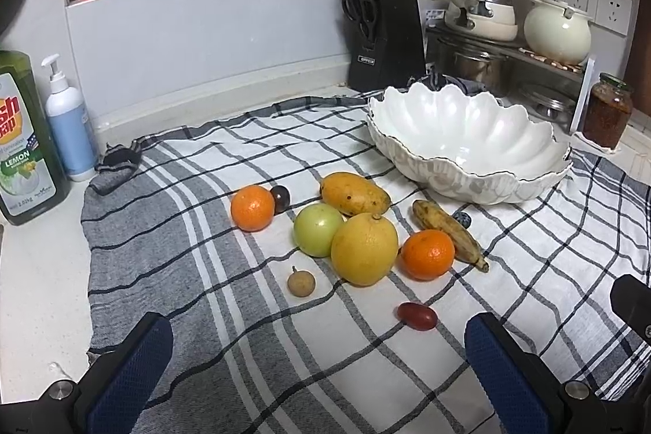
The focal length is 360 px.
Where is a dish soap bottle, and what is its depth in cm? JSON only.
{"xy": [21, 134], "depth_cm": 31.6}
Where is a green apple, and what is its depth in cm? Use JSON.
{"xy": [317, 223], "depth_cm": 31.8}
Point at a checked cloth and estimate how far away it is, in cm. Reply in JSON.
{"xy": [314, 433], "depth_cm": 20.5}
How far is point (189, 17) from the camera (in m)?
0.482
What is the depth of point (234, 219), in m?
0.350
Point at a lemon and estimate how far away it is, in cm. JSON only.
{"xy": [366, 244], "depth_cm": 27.7}
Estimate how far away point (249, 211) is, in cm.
34.4
